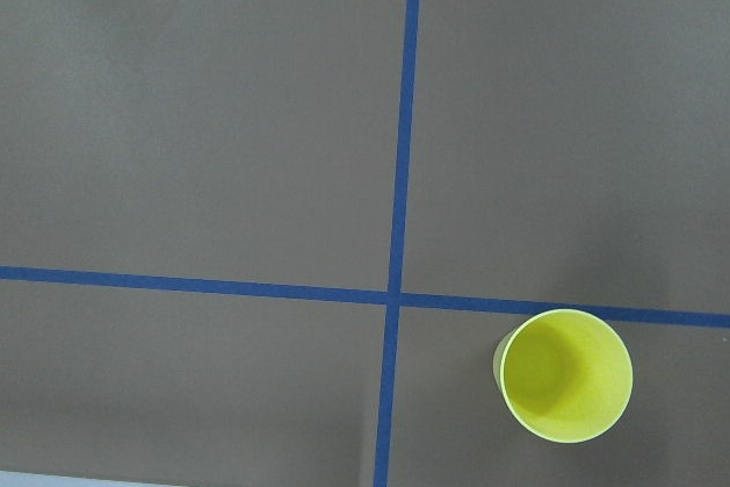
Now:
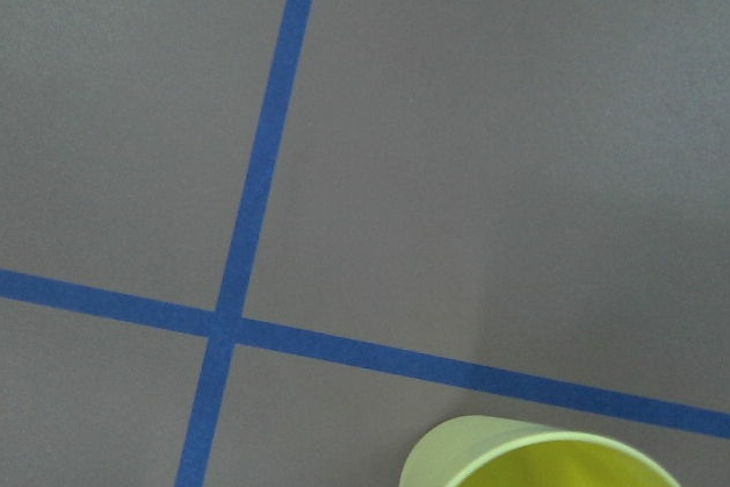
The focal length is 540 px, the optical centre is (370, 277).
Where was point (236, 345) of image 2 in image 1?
[401, 307]
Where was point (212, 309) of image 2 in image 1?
[386, 290]
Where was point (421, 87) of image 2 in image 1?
[476, 160]
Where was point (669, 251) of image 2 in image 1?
[625, 227]
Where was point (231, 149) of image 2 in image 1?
[383, 208]
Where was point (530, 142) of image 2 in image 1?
[539, 180]
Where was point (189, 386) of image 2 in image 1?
[380, 330]
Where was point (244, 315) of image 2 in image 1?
[402, 291]
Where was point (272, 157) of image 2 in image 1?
[404, 209]
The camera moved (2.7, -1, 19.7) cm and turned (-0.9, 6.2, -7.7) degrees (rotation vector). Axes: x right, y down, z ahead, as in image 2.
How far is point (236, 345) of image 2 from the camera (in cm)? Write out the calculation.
In image 1: (401, 307)
Lens distortion: small
With the camera's turn undone = (401, 307) rotated by (0.9, -6.2, 7.7) degrees = (339, 298)
Parallax in x = 339 − 236 = 103 px
Pixels from centre = 339 − 370 = -31 px
Depth = (focal length × move right − pixels from centre × move ahead) ÷ parallax = (540 × 2.7 − (-31) × 19.7) ÷ 103 = (1458 − (-610.7)) ÷ 103 = 2068.7 ÷ 103 = 20.1 cm
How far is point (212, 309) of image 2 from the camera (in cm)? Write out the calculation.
In image 1: (386, 290)
Lens distortion: small
With the camera's turn undone = (386, 290) rotated by (0.9, -6.2, 7.7) degrees = (326, 280)
Parallax in x = 326 − 212 = 114 px
Pixels from centre = 326 − 370 = -44 px
Depth = (focal length × move right − pixels from centre × move ahead) ÷ parallax = (540 × 2.7 − (-44) × 19.7) ÷ 114 = (1458 − (-866.8)) ÷ 114 = 2324.8 ÷ 114 = 20.4 cm
